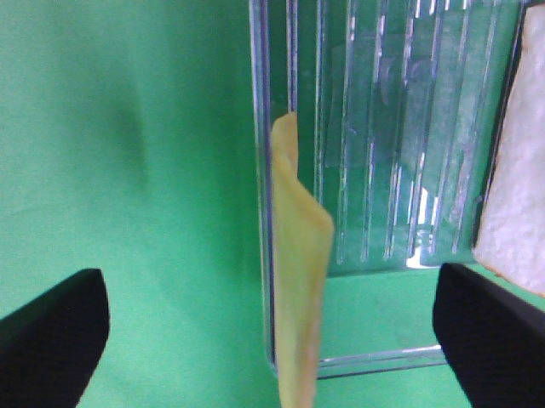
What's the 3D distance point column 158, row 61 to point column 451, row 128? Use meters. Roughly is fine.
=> 0.12
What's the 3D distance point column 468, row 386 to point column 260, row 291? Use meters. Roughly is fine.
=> 0.11
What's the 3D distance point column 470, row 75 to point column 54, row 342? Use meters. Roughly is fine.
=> 0.17
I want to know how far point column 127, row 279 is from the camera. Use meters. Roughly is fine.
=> 0.19
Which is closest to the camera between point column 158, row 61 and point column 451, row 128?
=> point column 158, row 61
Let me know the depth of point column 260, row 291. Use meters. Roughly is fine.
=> 0.20
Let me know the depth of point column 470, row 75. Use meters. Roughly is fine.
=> 0.17
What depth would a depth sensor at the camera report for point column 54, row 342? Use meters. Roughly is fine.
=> 0.09
